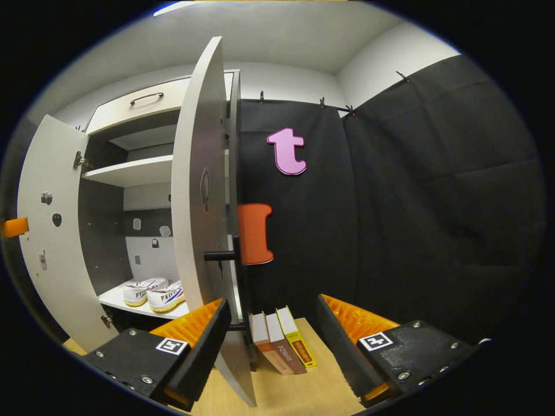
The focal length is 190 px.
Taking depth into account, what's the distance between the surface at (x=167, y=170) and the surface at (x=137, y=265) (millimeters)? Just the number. 491
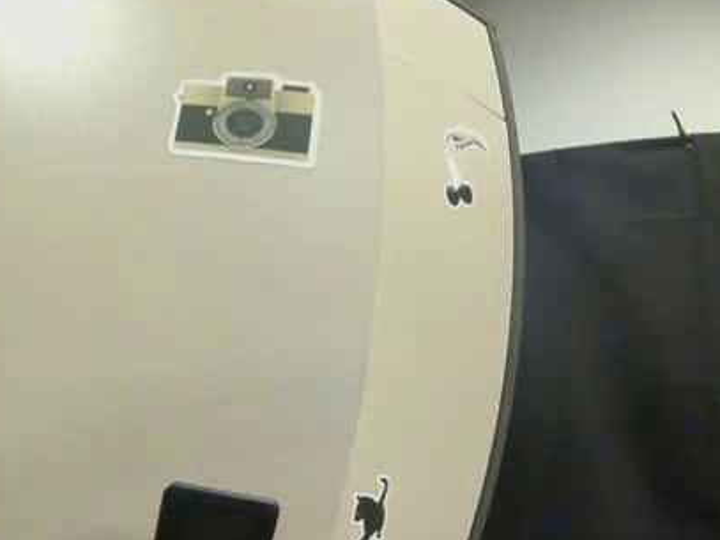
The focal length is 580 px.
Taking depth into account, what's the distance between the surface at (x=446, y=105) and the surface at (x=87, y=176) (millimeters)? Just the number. 335
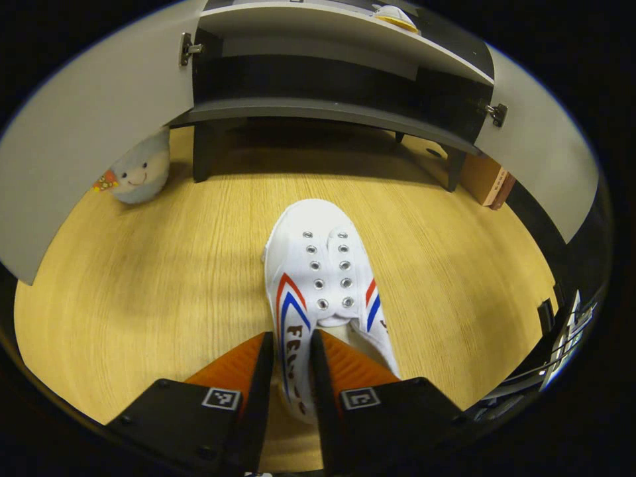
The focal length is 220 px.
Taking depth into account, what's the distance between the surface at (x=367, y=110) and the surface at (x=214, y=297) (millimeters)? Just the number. 312
